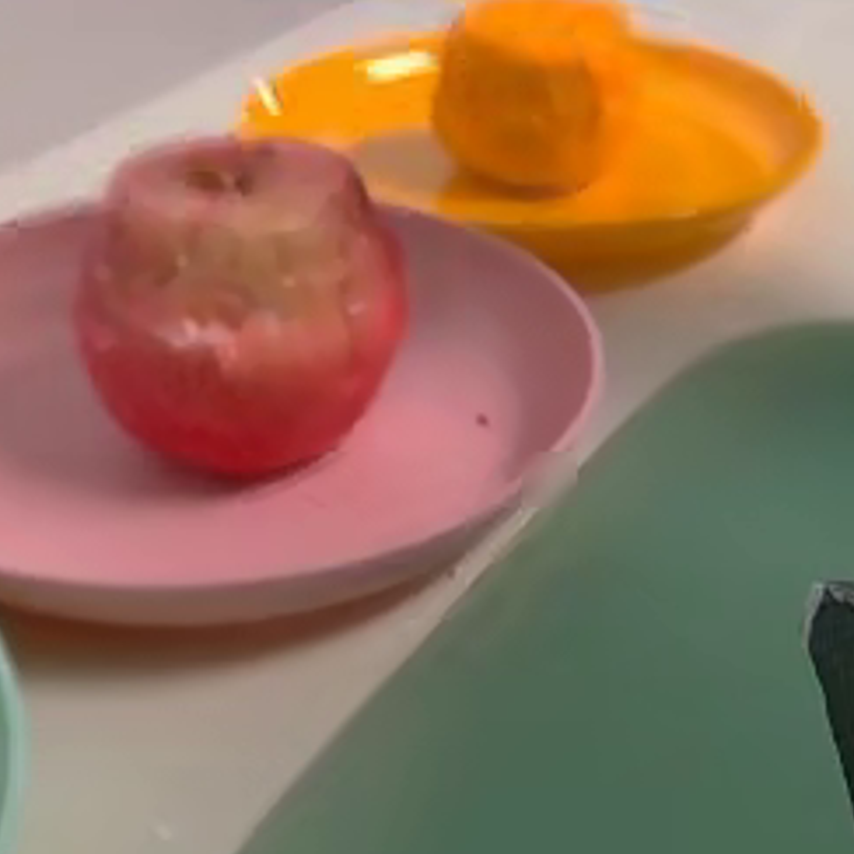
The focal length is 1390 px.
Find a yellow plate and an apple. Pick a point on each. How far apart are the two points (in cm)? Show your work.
Yellow plate: pixel (726, 138), depth ≈ 47.2 cm
Apple: pixel (236, 316), depth ≈ 28.9 cm
Gap across the image ≈ 19.0 cm
Depth gap = 47.2 − 28.9 = 18.3 cm
Total distance = √(gap across the image² + depth gap²) = √(19.0² + 18.3²) = 26.4 cm
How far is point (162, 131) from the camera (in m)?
0.526
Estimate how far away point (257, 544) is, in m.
0.300
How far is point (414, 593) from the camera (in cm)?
28.8
